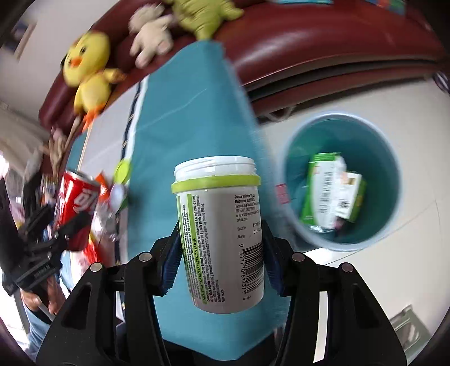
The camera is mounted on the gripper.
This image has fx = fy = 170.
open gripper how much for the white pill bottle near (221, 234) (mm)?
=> 45 millimeters or so.
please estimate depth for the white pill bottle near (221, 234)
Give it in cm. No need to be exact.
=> 8 centimeters or so.
